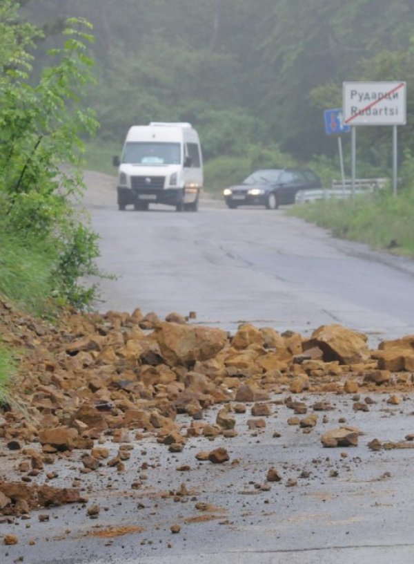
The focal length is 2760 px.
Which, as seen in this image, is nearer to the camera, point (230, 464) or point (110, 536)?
point (110, 536)

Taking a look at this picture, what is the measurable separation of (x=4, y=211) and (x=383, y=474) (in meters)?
16.6

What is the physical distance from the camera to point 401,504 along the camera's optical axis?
11.8 m

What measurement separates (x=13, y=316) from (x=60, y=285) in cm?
473

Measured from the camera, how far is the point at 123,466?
13.9 meters

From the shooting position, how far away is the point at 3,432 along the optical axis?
16.1m

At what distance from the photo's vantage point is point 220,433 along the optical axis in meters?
15.8

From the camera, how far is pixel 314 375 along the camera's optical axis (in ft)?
65.8

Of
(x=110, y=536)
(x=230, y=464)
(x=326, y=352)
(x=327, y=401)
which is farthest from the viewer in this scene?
(x=326, y=352)

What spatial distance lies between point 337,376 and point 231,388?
3.46 ft

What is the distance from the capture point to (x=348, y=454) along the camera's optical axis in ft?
46.4

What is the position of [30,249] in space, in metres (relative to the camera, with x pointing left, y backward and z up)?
(1.83, -28.59, 0.33)

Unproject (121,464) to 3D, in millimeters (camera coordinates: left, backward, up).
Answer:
(433, -13917, -917)

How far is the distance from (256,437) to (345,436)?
3.72 ft

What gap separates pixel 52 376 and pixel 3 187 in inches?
380

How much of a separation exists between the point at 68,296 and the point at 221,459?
15283 mm

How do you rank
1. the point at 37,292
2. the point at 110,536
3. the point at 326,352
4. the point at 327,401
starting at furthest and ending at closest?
the point at 37,292, the point at 326,352, the point at 327,401, the point at 110,536

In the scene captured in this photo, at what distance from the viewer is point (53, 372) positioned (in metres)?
19.9

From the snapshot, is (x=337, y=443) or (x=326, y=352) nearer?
(x=337, y=443)

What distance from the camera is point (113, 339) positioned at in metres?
23.3

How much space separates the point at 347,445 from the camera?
14614 millimetres

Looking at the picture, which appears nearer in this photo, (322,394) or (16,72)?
(322,394)

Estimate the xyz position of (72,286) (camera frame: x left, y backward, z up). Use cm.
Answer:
(144, -2961, -5)
